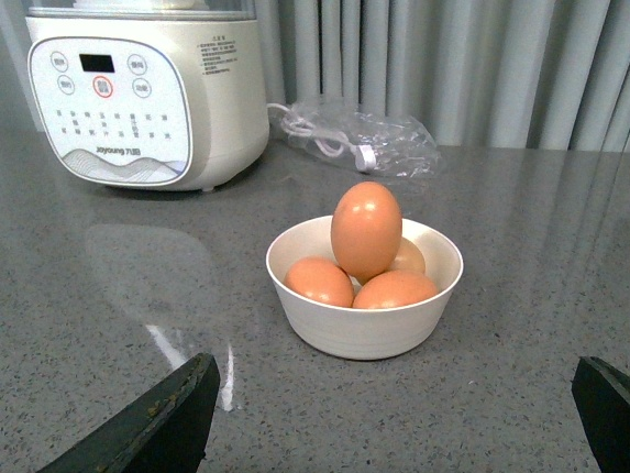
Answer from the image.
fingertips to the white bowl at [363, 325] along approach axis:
0.108 metres.
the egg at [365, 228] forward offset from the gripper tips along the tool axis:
0.153 metres.
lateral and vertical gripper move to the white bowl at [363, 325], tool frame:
Left: 0.003 metres, down: 0.070 metres.
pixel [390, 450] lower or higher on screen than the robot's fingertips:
Lower.
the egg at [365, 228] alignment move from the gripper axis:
Left: 0.001 metres, down: 0.035 metres.
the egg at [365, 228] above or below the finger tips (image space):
Above.
